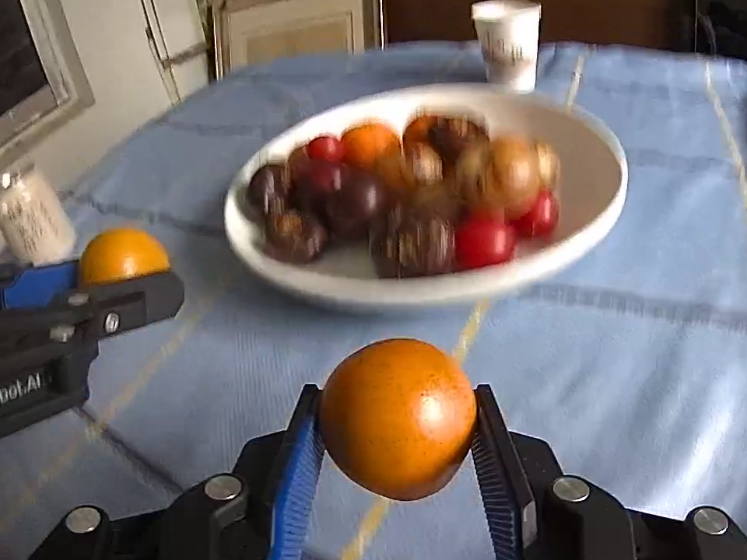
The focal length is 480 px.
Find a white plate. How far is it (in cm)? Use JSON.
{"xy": [571, 243], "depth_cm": 21.3}
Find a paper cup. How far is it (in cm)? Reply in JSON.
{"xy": [506, 26], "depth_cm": 42.5}
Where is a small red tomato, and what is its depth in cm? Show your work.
Location: (484, 240)
Opposite edges: (455, 243), (515, 243)
Size in the image = 515 - 455 = 60 px
True size ~ 3.0 cm
Distance = focal length * true size / size in the image = 480 * 3.0 / 60 = 24.0 cm
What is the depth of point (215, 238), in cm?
33.8
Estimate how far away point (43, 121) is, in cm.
108.9
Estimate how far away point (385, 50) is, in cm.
62.9
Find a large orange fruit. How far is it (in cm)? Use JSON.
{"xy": [398, 408], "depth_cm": 10.0}
